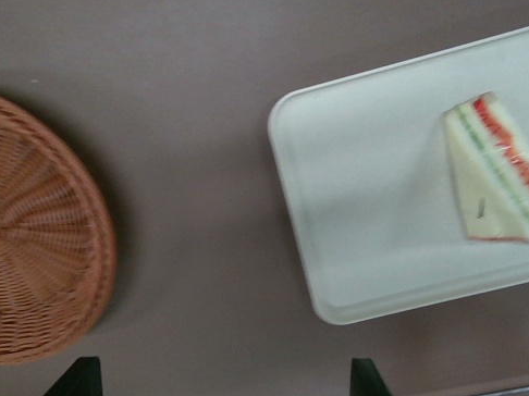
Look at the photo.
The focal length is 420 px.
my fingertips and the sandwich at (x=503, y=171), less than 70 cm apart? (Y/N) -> Y
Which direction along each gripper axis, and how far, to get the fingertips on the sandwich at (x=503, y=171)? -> 22.7 cm to the right / 6.7 cm up / 22.0 cm forward
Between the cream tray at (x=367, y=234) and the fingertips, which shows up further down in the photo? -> the fingertips
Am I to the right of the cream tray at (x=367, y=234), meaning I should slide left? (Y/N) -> N
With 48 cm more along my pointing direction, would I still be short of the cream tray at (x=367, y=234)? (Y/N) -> N
